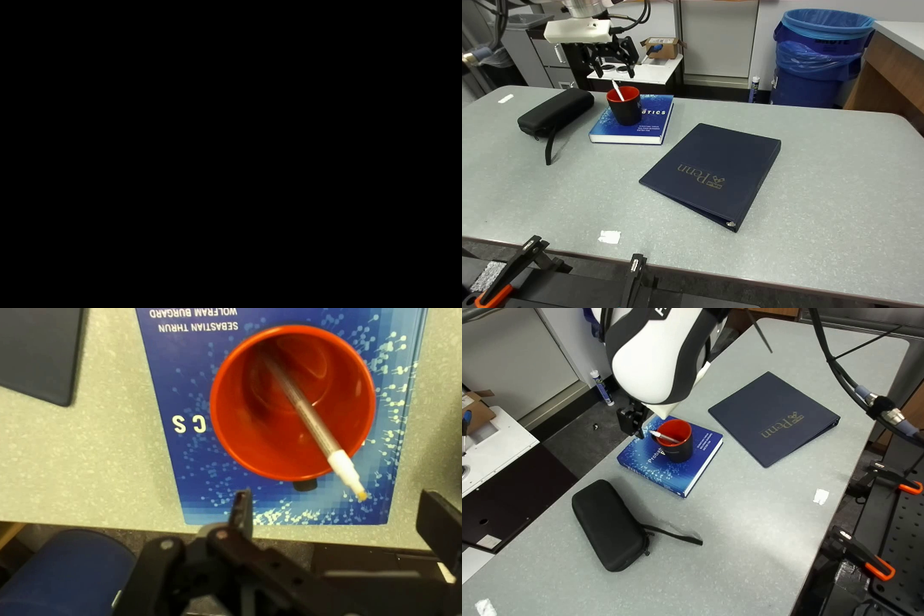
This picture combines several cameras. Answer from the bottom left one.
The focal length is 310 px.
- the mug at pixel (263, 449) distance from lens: 21 centimeters
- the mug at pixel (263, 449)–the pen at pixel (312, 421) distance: 4 centimeters
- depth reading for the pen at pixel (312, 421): 19 centimeters
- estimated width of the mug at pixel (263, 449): 9 centimeters
